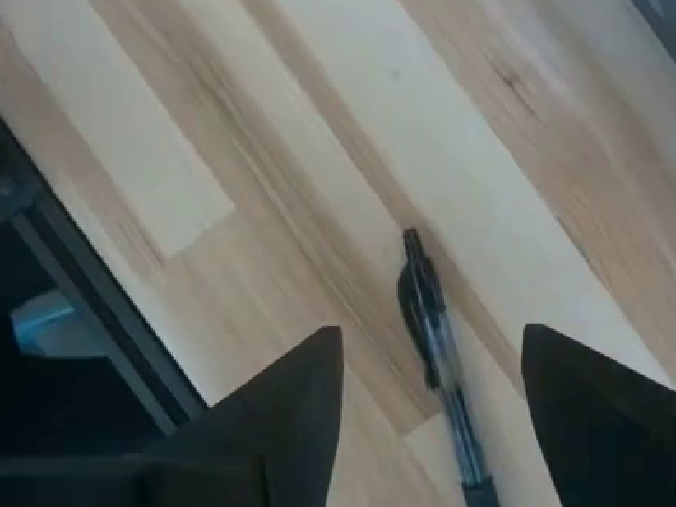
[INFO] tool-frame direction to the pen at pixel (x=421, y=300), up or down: down
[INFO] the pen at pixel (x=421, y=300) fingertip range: 0.072 m
